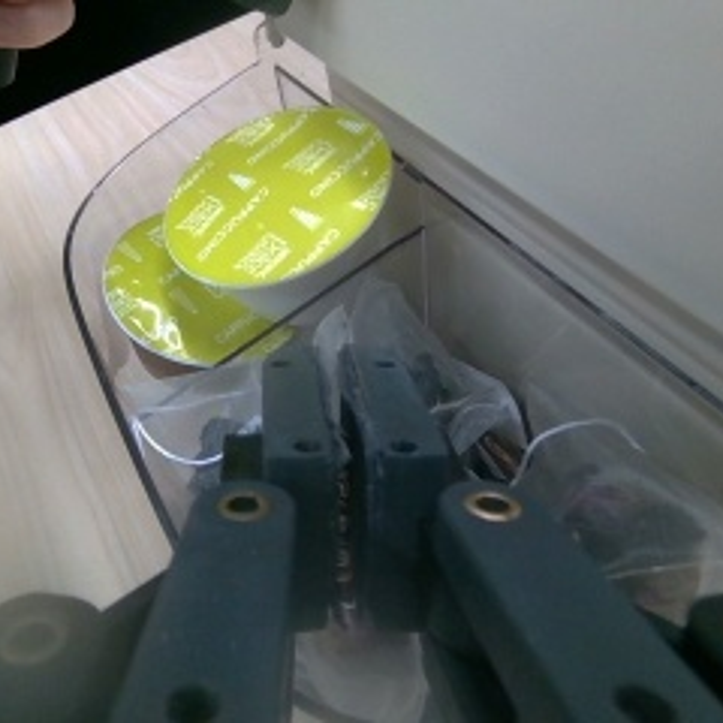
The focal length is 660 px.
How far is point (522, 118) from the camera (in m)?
0.103
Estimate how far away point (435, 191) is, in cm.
13.3
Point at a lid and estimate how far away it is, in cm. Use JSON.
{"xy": [278, 200], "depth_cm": 14.3}
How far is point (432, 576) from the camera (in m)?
0.075
